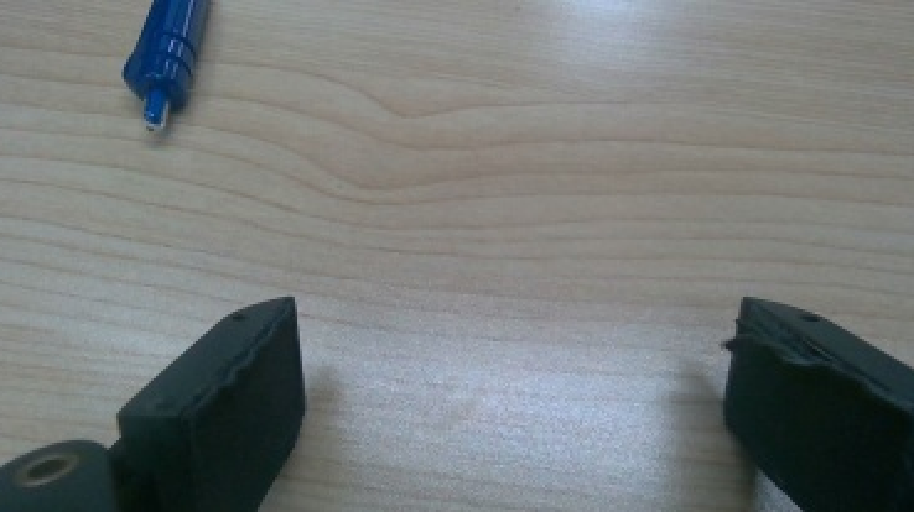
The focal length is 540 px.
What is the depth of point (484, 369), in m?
0.106
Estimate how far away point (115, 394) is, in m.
0.104
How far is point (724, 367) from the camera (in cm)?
10.7
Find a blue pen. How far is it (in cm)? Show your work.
Position in the image: (159, 68)
Edge pixels: (133, 54), (193, 69)
Span in the image = sqrt((193 - 133)^2 + (69 - 54)^2) = 62 px
Real span ≈ 1.5 cm
Distance from the camera = focal length * real span / span in the image = 540 * 1.5 / 62 = 13.1 cm
